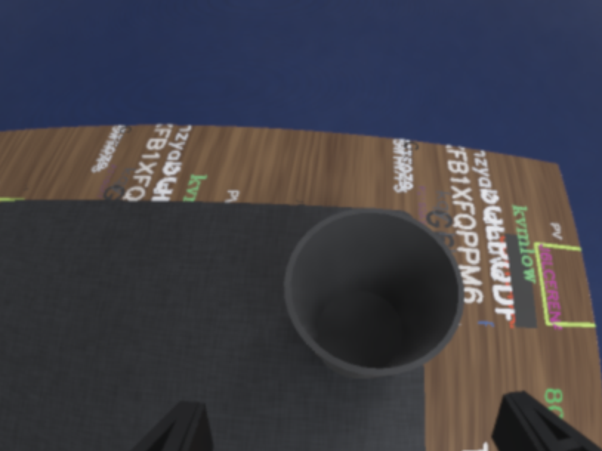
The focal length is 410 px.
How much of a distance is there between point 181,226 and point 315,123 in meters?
1.368

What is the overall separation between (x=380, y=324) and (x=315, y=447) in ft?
0.281

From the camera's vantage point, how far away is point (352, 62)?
1814mm

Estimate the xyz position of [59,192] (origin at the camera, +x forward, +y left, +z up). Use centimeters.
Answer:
(31.6, 21.4, 3.1)

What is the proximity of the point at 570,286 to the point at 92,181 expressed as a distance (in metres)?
0.398

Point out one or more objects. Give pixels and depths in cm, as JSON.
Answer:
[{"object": "cup", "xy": [373, 292], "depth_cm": 25.4}]

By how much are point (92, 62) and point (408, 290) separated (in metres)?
2.319

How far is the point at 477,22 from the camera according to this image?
2085mm

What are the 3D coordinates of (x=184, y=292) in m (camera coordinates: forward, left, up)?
(0.264, 0.079, -0.044)

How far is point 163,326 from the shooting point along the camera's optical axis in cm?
25.1

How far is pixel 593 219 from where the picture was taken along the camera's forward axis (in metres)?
1.324

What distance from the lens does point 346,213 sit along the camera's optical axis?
0.203 metres

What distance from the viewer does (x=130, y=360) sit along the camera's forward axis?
239 millimetres

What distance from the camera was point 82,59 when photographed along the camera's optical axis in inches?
77.83

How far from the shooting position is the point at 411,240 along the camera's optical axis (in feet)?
0.678
